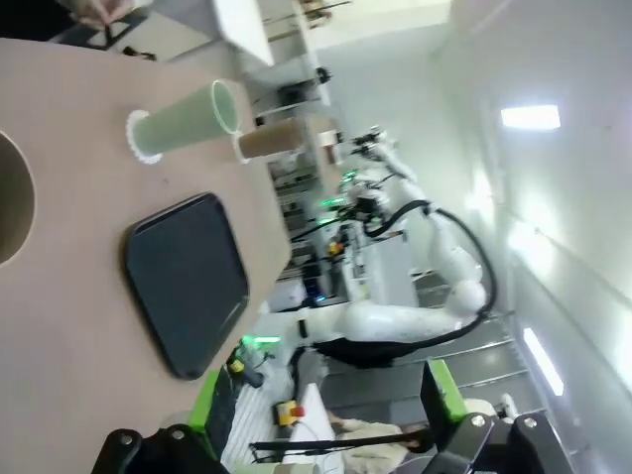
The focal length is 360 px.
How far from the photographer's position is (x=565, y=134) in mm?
2063

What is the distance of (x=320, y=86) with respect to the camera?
3.26 meters

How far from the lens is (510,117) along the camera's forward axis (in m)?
2.82

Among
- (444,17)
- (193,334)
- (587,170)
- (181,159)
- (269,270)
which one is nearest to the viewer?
(193,334)

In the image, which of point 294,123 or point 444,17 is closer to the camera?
point 294,123

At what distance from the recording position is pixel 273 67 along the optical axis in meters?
3.80

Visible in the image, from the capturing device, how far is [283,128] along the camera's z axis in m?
0.89

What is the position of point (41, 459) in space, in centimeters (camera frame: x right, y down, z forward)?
(-28.1, 22.7, 23.3)

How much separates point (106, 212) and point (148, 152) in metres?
0.15

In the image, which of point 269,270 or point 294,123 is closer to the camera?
point 294,123

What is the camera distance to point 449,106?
4.57m

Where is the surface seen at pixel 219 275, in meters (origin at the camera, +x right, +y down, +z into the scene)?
(-0.194, 0.077, 0.705)

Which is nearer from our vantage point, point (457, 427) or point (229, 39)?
point (457, 427)

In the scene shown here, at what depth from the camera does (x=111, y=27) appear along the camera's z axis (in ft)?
4.74

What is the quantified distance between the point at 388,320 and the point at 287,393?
53.9 cm

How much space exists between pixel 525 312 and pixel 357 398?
7.012 feet

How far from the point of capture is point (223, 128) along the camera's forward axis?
1.600ft

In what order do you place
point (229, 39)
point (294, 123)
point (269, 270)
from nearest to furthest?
point (294, 123), point (269, 270), point (229, 39)

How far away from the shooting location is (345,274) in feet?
8.45

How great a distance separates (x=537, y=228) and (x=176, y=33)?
11.693 ft

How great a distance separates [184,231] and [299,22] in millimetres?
3360

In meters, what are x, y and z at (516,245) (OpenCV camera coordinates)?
(2.180, 0.088, 3.491)

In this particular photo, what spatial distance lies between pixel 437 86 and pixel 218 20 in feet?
14.11
